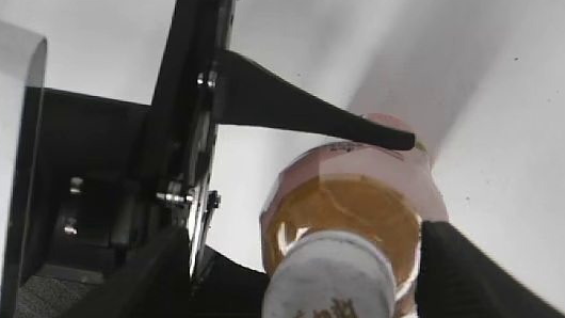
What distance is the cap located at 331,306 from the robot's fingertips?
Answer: approx. 1.1cm
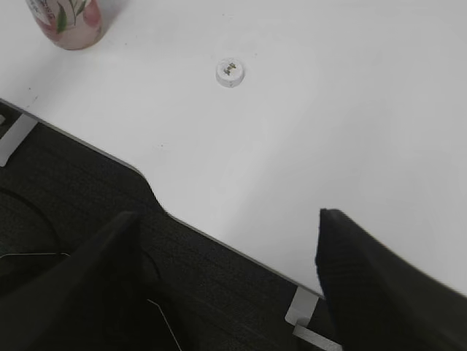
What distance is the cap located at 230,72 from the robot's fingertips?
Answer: approx. 28.6cm
